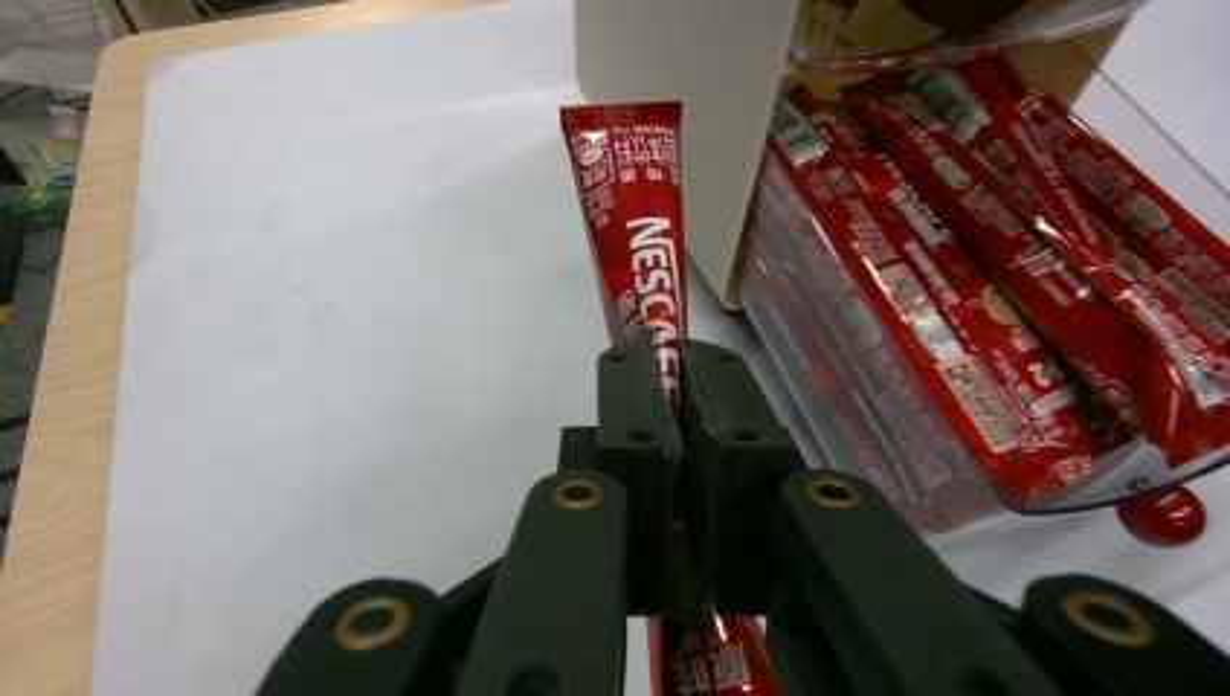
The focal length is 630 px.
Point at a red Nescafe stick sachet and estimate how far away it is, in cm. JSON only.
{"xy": [633, 242], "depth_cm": 12.8}
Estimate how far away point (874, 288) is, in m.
0.159
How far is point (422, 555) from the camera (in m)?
0.182
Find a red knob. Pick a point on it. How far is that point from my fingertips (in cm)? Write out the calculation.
Where the fingertips would meet: at (668, 390), depth ≈ 11.4 cm
Red knob: at (1161, 514), depth ≈ 15.6 cm
Forward = object depth − fingertip depth = 15.6 − 11.4 = 4.2 cm
Right of the fingertips ≈ 12.6 cm
Down from the fingertips ≈ 3.4 cm
Total distance = √(forward² + right² + down²) = √(4.2² + 12.6² + 3.4²) = 13.7 cm
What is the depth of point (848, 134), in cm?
21.4
